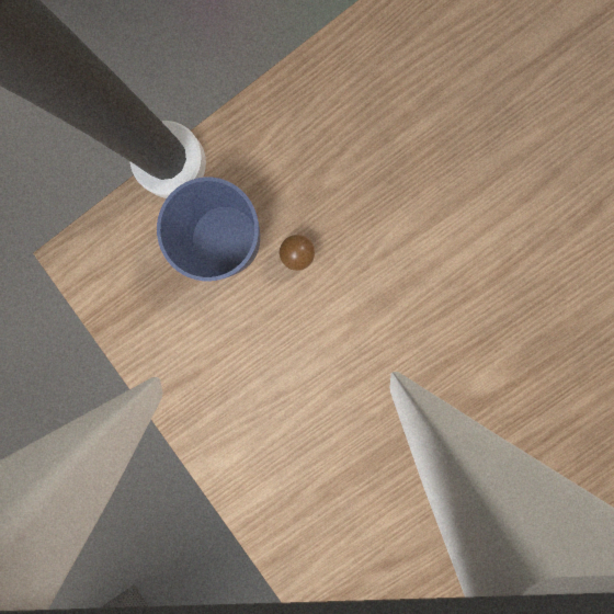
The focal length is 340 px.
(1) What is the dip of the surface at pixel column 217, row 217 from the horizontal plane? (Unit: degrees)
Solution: 0
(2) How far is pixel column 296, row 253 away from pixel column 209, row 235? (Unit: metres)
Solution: 0.12
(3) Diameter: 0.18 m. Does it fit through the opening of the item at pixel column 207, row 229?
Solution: no
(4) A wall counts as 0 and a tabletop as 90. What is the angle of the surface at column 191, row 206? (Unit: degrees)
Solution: 10
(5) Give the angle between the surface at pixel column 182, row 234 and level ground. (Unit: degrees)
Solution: 80
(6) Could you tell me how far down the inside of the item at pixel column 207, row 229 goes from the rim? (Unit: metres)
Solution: 0.06
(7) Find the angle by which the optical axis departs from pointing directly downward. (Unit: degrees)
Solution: 3
